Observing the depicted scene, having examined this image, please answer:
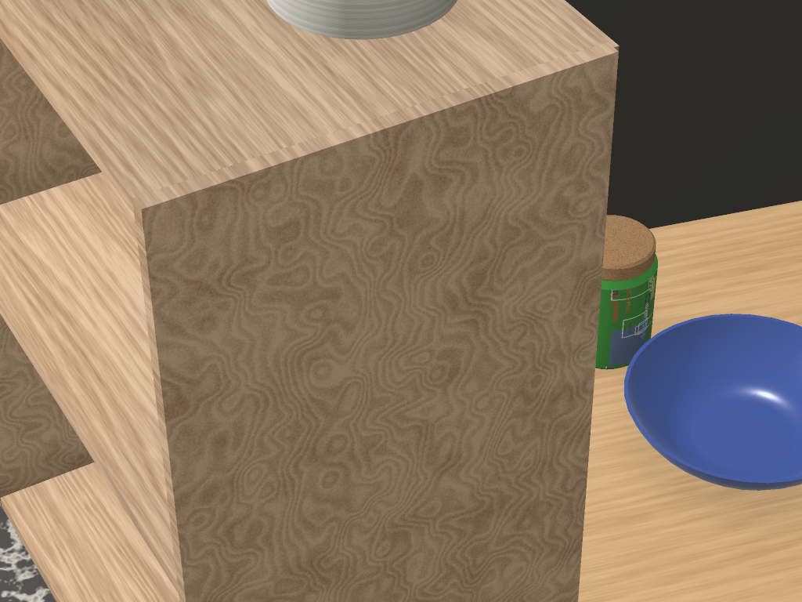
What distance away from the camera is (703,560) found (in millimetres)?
1406

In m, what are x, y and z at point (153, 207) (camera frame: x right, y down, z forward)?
(-0.109, -0.041, 0.880)

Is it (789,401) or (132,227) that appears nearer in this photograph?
(132,227)

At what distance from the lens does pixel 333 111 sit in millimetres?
934

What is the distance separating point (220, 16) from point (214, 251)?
146 mm

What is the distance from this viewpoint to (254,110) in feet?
3.070

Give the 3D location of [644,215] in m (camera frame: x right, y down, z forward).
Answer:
(0.237, -0.083, 1.948)

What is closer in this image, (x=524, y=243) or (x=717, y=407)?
(x=524, y=243)

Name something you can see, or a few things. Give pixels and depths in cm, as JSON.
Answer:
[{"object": "bowl", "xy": [723, 399], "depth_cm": 152.6}]

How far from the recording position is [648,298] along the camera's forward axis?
4.993 ft

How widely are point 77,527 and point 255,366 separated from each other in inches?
19.52

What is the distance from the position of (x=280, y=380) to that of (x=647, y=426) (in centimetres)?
54.9

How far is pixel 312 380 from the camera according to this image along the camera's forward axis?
99.4 centimetres

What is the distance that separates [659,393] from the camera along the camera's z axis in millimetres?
1512

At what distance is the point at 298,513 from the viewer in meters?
1.047

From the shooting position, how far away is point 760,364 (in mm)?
1537

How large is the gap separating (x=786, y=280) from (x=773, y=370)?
132mm

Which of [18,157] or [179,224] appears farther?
[18,157]
